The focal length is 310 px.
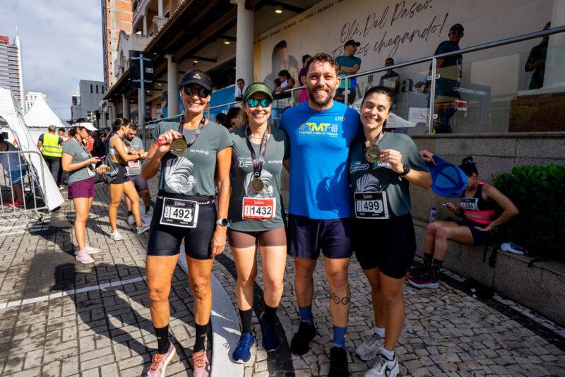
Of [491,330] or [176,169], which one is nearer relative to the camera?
[176,169]

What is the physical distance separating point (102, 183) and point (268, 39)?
949cm

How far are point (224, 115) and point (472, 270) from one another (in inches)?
248

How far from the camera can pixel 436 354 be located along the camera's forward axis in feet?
8.68

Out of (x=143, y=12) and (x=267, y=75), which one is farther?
(x=143, y=12)

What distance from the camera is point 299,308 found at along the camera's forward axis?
281cm

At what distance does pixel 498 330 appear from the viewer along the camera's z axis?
3.01 metres

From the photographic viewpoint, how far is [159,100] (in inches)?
1188

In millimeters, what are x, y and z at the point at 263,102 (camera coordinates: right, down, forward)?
(-145, -669, 2432)

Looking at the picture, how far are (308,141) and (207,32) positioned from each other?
582 inches

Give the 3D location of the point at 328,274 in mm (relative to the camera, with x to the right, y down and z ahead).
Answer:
(369, 685, 2510)

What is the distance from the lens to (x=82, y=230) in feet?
15.5

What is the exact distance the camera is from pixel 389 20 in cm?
895

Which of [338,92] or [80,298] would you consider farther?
[338,92]

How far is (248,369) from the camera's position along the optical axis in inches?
96.9

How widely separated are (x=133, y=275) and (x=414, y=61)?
5296 millimetres

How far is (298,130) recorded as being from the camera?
98.6 inches

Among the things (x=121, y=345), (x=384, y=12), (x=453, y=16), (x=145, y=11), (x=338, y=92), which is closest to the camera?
(x=121, y=345)

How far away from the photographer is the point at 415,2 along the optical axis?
822cm

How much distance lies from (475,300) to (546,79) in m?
2.71

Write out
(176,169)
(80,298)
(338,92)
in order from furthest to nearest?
1. (338,92)
2. (80,298)
3. (176,169)

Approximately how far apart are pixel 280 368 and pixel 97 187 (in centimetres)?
1148

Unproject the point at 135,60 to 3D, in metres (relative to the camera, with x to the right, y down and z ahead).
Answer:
(-4.00, -3.48, 8.55)
